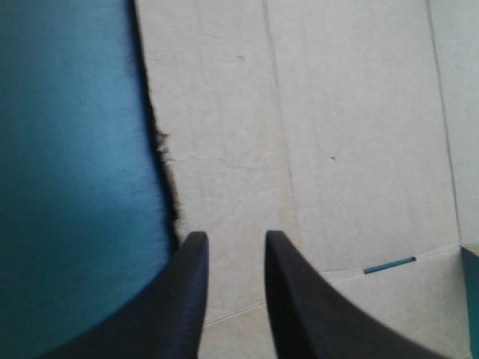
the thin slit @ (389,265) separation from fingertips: 0.224 m
